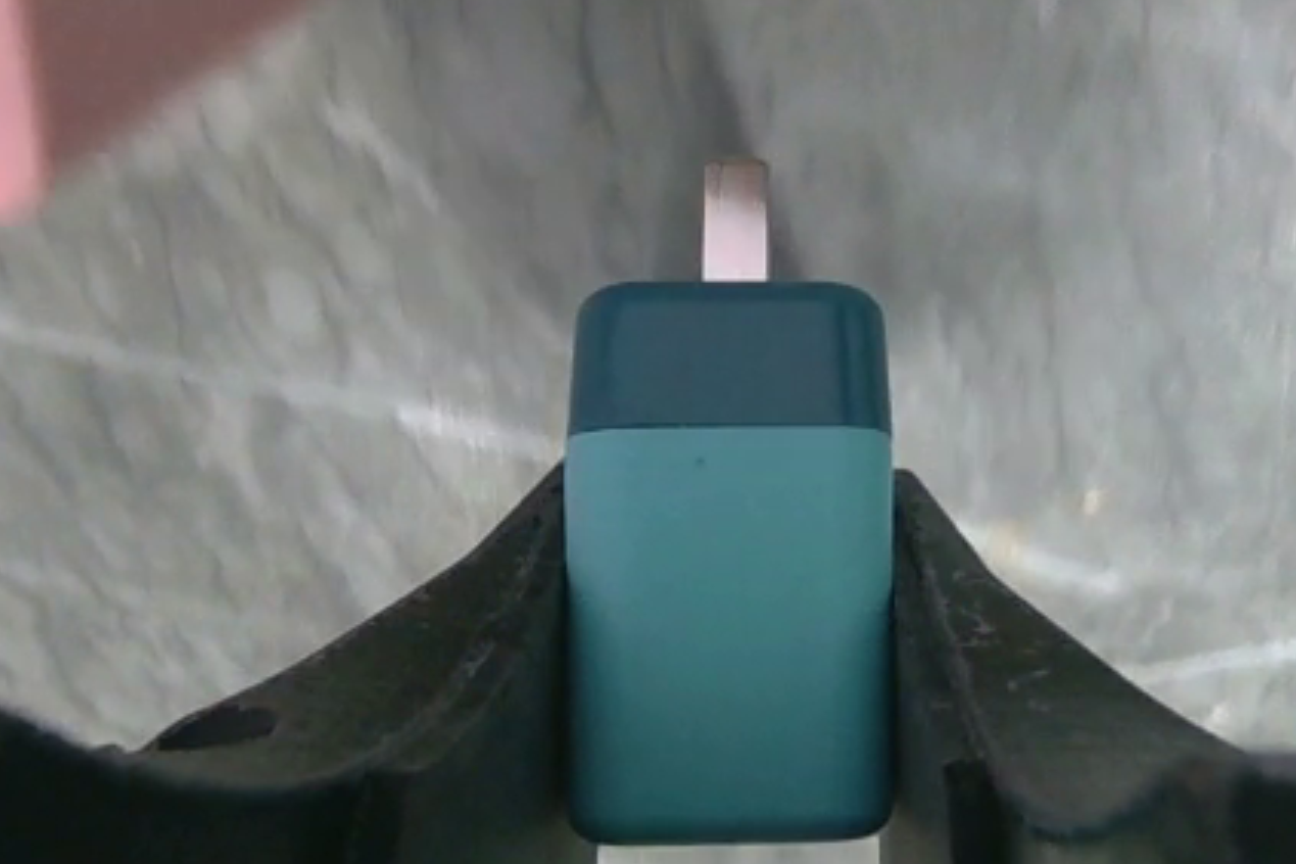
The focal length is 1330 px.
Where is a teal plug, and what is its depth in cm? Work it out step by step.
Pixel: (730, 464)
Opposite edges: (727, 283), (727, 841)
Size in pixels = 841 - 283 = 558 px
Actual size ≈ 4.5 cm
Depth = focal length * actual size / size in pixels = 1330 * 4.5 / 558 = 10.7 cm
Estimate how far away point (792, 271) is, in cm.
16.0
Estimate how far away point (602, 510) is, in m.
0.106
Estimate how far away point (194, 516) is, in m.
0.178
